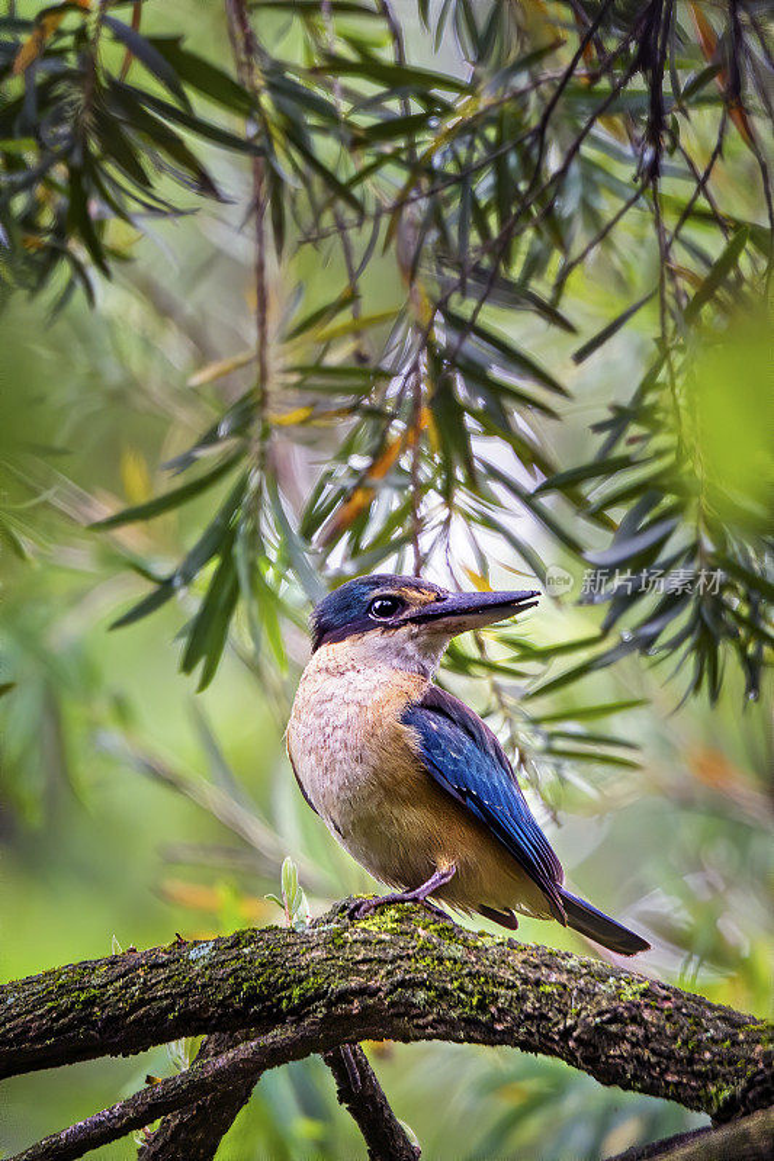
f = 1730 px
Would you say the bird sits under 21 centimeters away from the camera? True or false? false
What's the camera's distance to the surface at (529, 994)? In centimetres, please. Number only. 32.5
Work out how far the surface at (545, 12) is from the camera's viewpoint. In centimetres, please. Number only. 46.3
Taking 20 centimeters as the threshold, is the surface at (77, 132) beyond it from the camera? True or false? true
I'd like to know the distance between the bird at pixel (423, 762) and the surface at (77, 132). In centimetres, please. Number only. 18.6
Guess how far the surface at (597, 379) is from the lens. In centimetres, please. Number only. 54.4
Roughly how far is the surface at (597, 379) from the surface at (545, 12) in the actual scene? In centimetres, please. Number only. 12.2
